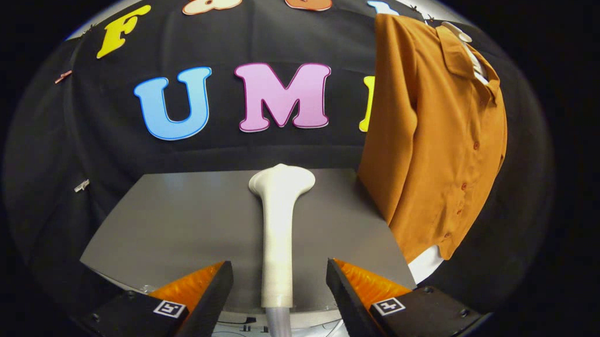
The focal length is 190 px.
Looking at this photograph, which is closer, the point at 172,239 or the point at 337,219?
the point at 172,239

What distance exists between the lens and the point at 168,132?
2.005 ft

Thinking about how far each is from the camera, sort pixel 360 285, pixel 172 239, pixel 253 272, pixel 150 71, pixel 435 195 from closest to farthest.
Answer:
1. pixel 360 285
2. pixel 253 272
3. pixel 172 239
4. pixel 435 195
5. pixel 150 71

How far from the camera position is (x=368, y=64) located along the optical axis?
682mm

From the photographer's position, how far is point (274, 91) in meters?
0.665

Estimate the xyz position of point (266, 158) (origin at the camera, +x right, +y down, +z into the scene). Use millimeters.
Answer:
(-142, -48, 805)

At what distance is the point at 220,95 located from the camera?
61.4 cm

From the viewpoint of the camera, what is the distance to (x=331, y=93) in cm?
72.4

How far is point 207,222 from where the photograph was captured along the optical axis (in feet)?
0.859

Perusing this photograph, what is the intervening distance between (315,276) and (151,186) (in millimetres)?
398

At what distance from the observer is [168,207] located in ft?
0.920

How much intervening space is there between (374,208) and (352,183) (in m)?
0.086

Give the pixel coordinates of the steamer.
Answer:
[277,229]

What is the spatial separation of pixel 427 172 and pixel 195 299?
1.060 feet

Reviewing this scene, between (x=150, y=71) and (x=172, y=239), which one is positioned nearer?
(x=172, y=239)

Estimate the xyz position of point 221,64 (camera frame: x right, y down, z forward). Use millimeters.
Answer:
(-265, -444, 550)

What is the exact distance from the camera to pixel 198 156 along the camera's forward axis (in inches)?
27.80

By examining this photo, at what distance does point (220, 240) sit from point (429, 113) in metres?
0.371
